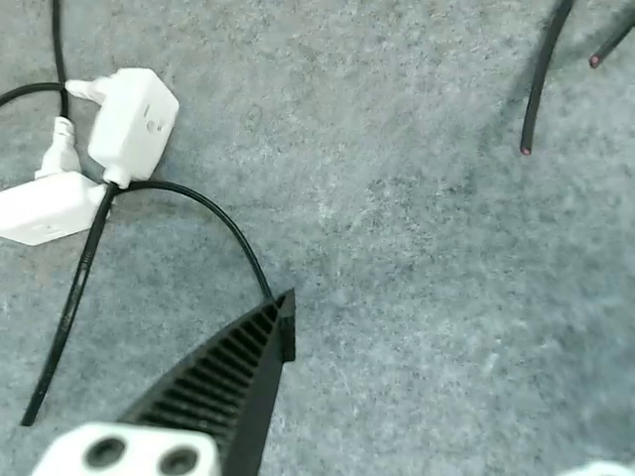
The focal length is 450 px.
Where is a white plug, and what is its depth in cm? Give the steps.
Pixel: (135, 119)
Endpoints: (115, 74), (149, 176)
Apparent size = sqrt((149 - 115)**2 + (176 - 74)**2) = 108 px
Real size ~ 5.0 cm
Depth = focal length * real size / apparent size = 450 * 5.0 / 108 = 20.8 cm
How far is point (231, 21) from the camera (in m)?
0.241
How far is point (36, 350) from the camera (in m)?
0.224
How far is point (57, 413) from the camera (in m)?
0.213
